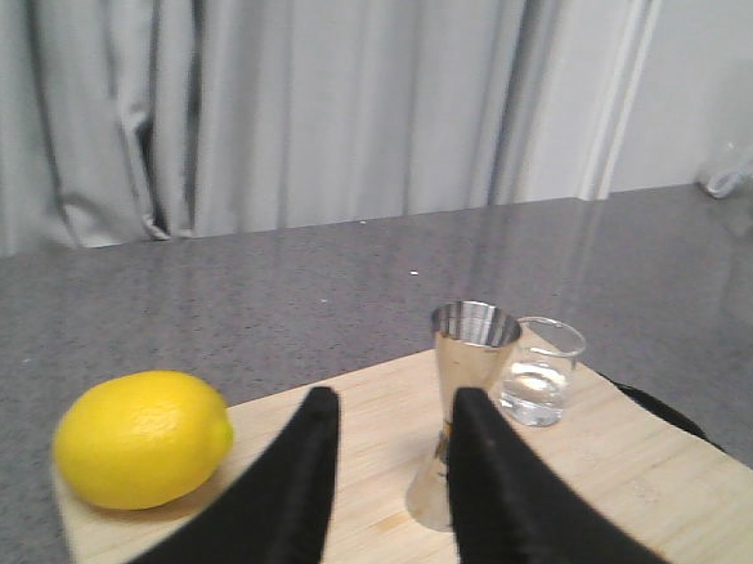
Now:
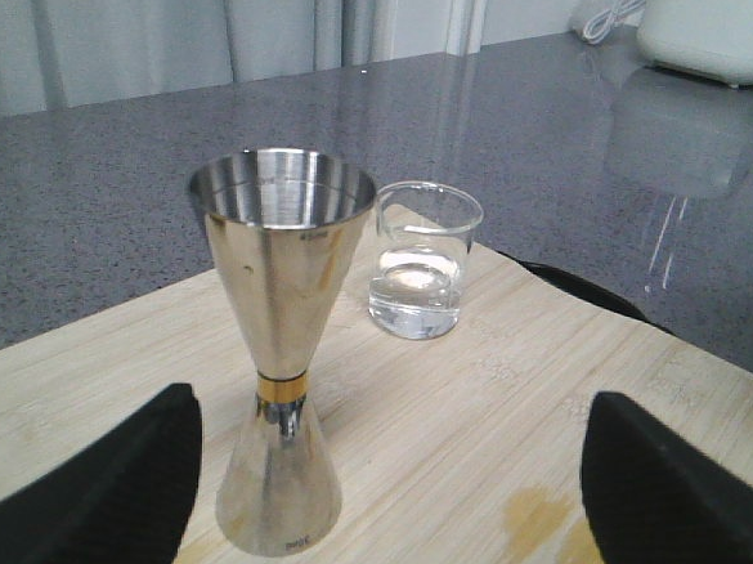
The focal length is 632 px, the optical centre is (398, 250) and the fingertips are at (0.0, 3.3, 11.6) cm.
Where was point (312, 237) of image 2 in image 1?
[488, 352]
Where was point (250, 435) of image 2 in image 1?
[433, 459]
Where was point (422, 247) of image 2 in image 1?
[541, 363]
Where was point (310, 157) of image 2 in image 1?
[489, 309]
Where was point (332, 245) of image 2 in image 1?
[496, 357]
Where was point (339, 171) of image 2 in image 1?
[504, 318]
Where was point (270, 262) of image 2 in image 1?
[467, 361]
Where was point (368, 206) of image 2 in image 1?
[518, 338]
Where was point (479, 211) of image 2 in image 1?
[583, 343]
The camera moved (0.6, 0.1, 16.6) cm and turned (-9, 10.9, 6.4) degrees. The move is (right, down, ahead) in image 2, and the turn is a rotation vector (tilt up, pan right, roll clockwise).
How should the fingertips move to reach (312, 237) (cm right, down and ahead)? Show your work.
In image 1: (488, 352)
Lens distortion: small
Without the rotation = (488, 352) rotated by (9, -10.9, -6.4) degrees = (372, 248)
Disparity in x = 372 - 312 = 60 px
Pixels from centre = 372 - 398 = -26 px
Depth = (focal length · move right - pixels from centre · move ahead) / disparity = (632 · 0.6 - (-26) · 16.6) / 60 = (379.2 - (-431.6)) / 60 = 810.8 / 60 = 13.5 cm
Right of the camera = (x - centre x) · depth / focal length = (312 - 398) · 13.5 / 632 = -1.8 cm
Down from the camera = (y - centre y) · depth / focal length = (237 - 250) · 13.5 / 632 = -0.3 cm
From the fingertips = (right, down, depth) - fingertips = (-1.8, -0.3, 13.5) - (0.0, 3.3, 11.6) = (-1.8, -3.6, 1.9) cm
If I closed now, would that point be between the fingertips? no
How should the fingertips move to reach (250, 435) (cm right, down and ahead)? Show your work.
In image 1: (433, 459)
Lens distortion: small
Without the rotation = (433, 459) rotated by (9, -10.9, -6.4) degrees = (330, 356)
Disparity in x = 330 - 250 = 80 px
Pixels from centre = 330 - 398 = -68 px
Depth = (focal length · move right - pixels from centre · move ahead) / disparity = (632 · 0.6 - (-68) · 16.6) / 80 = (379.2 - (-1128.8)) / 80 = 1508 / 80 = 18.9 cm
Right of the camera = (x - centre x) · depth / focal length = (250 - 398) · 18.9 / 632 = -4.4 cm
Down from the camera = (y - centre y) · depth / focal length = (435 - 250) · 18.9 / 632 = 5.5 cm
From the fingertips = (right, down, depth) - fingertips = (-4.4, 5.5, 18.9) - (0.0, 3.3, 11.6) = (-4.4, 2.2, 7.3) cm
If I closed now, would that point be between the fingertips? no
